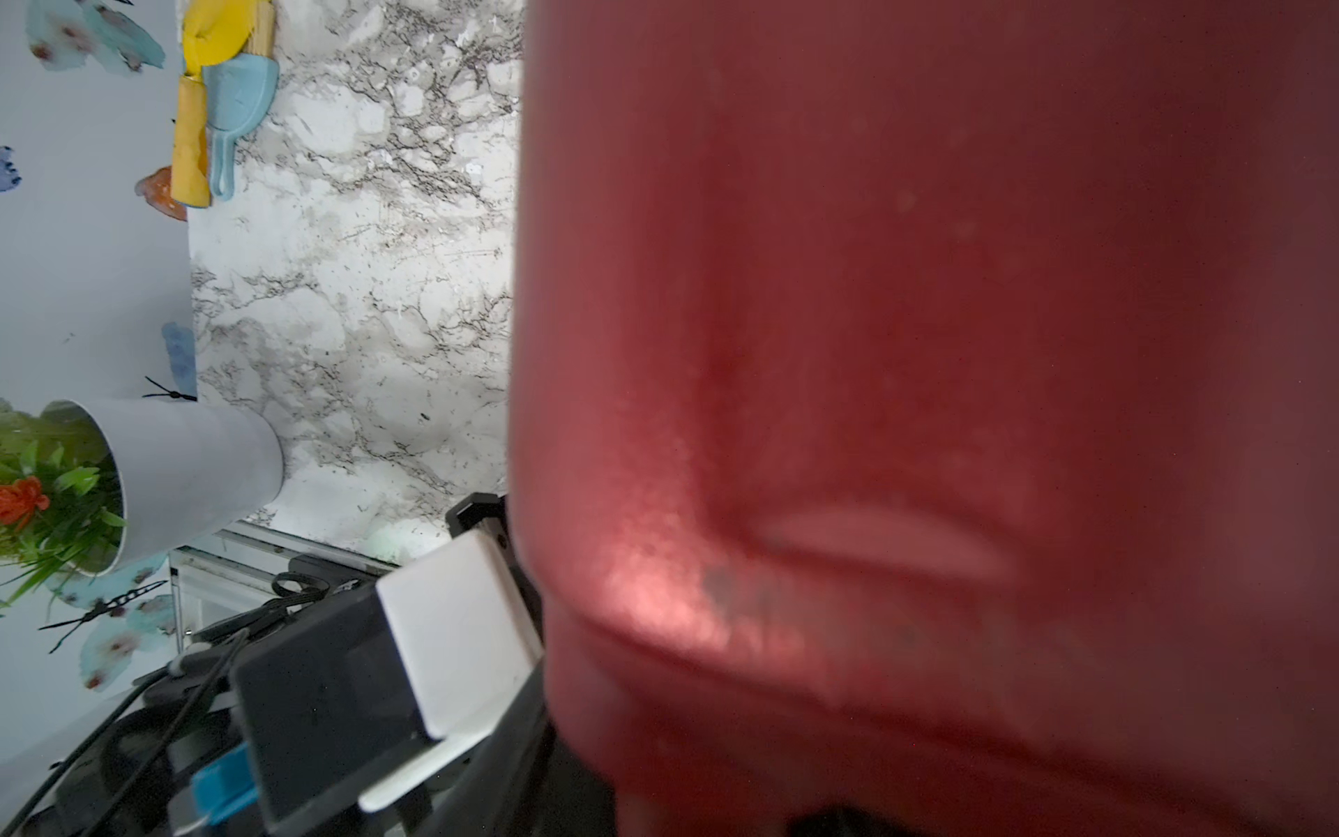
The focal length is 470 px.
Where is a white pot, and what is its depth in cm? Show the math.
Location: (197, 457)
Edge pixels: (171, 401), (193, 539)
Apparent size = sqrt((193 - 171)**2 + (539 - 401)**2) = 140 px
Actual size ~ 10.7 cm
Distance from the camera = focal length * actual size / apparent size = 470 * 10.7 / 140 = 35.9 cm
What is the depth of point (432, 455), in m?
0.383
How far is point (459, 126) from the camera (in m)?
0.346
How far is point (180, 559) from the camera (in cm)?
49.9
